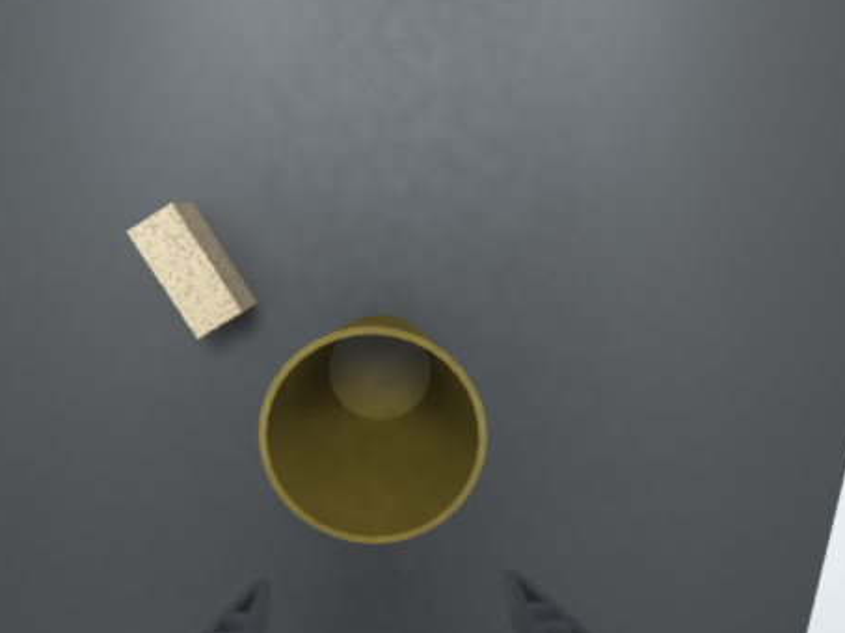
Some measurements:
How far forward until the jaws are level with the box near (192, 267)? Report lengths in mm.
169 mm
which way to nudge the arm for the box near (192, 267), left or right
left
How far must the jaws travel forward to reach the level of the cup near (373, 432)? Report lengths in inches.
7.0 in
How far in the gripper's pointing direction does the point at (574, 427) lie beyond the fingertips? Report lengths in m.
0.194 m
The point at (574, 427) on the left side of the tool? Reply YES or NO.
NO
